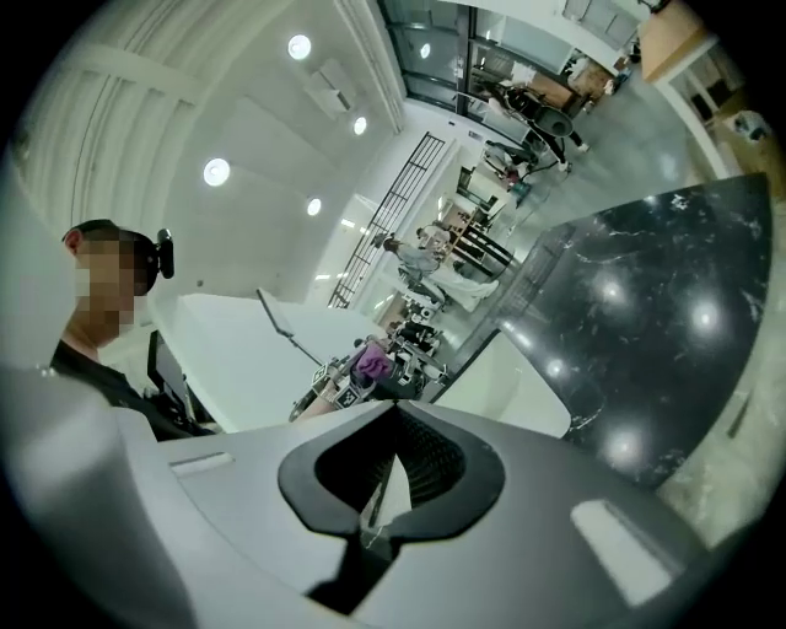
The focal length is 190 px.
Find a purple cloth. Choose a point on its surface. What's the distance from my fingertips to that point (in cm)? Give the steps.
Where the fingertips would meet: pixel (384, 399), depth ≈ 10.7 cm
Purple cloth: pixel (375, 365), depth ≈ 45.7 cm
Forward = object depth - fingertip depth = 45.7 - 10.7 = 35.0 cm
Right of the fingertips ≈ -4.6 cm
Down from the fingertips ≈ 8.1 cm
Straight-line distance = √(forward² + right² + down²) = √(35.0² + (-4.6)² + 8.1²) = 36.2 cm
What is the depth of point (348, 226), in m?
5.778
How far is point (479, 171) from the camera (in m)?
4.444
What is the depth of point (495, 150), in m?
3.537
